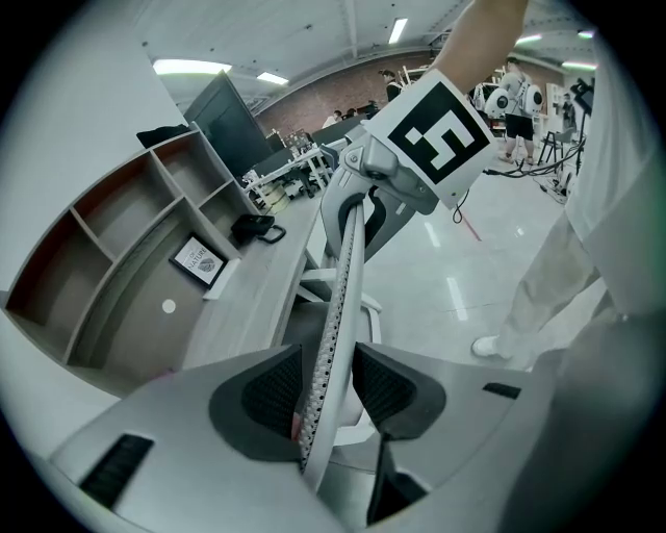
Prompt: Please identify which of the point at column 386, row 402 and the desktop located at column 256, row 303 is nearest the camera.
A: the point at column 386, row 402
B: the desktop located at column 256, row 303
Response: A

Prompt: Taking depth into account, what's the distance between the point at column 261, row 181 and the desktop located at column 256, row 303?
A: 2531.9 cm
B: 617.5 cm
C: 1250.4 cm
D: 305.0 cm
Response: D

Prompt: Between the point at column 240, row 216 and the point at column 381, row 234, which is at greater depth?
A: the point at column 381, row 234
B: the point at column 240, row 216
Response: B

Prompt: How far does the point at column 451, row 258 lie from the point of view of this shot?
A: 100.4 cm
B: 63.0 cm
Response: A

Prompt: Where along the depth axis is the point at column 261, row 181, counting from the camera?
A: 184.3 cm
B: 267.0 cm
Response: B

